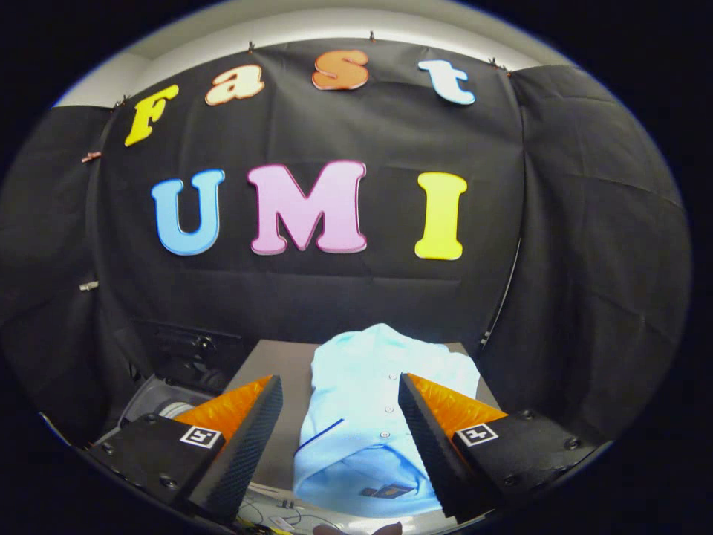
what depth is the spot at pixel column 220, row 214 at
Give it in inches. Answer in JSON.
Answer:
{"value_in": 26.9}
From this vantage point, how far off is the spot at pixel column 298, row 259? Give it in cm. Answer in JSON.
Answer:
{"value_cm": 73.5}
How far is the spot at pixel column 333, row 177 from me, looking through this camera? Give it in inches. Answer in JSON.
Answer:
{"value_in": 26.7}
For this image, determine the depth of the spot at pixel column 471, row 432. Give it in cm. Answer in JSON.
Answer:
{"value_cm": 6.1}
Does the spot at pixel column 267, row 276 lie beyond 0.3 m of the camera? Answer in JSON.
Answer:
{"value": true}
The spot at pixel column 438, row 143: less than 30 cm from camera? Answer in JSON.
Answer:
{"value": false}
